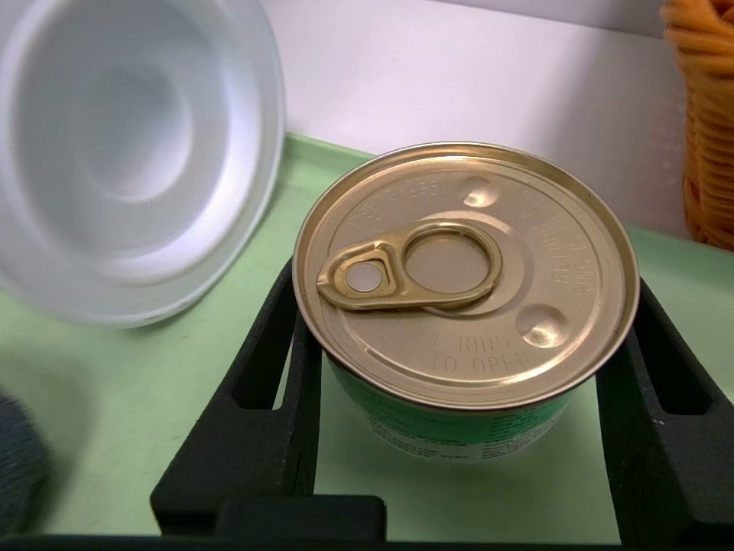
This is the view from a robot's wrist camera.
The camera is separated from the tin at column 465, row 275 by 10.6 centimeters.
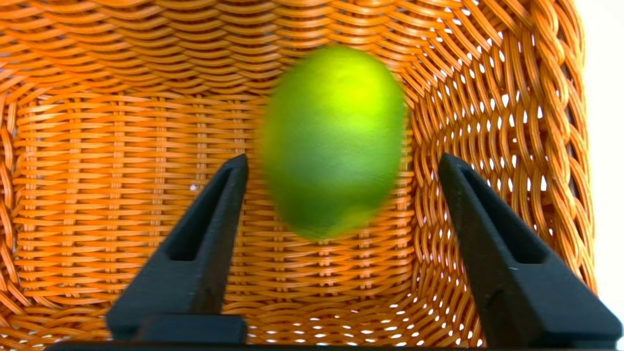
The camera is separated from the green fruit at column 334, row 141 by 13.4 centimeters.
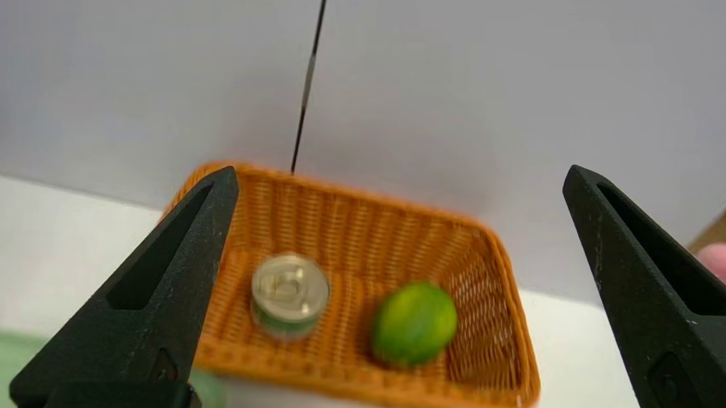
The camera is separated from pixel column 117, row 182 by 43.6 centimeters.
